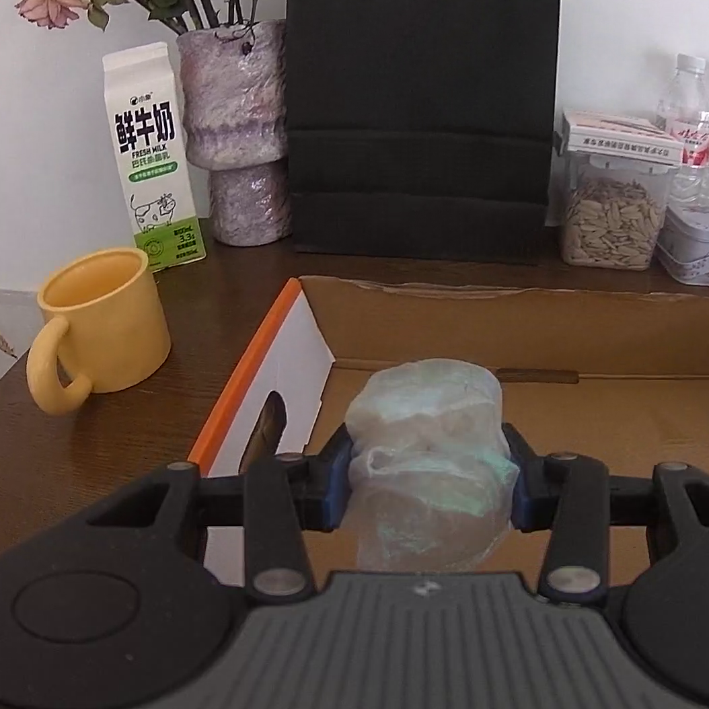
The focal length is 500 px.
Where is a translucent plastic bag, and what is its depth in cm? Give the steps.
Location: (432, 473)
Edges: (351, 466), (514, 464)
Apparent size = sqrt((514 - 351)**2 + (466 - 464)**2) = 163 px
True size ~ 3.8 cm
Depth = focal length * true size / apparent size = 500 * 3.8 / 163 = 11.7 cm
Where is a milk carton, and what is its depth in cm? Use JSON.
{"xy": [141, 85], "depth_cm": 38.5}
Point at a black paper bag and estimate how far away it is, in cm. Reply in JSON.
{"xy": [422, 40], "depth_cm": 40.3}
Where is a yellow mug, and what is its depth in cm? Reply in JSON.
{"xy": [107, 333], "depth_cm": 29.6}
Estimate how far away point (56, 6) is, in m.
0.29
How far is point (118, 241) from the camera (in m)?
0.66
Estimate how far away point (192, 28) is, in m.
0.46
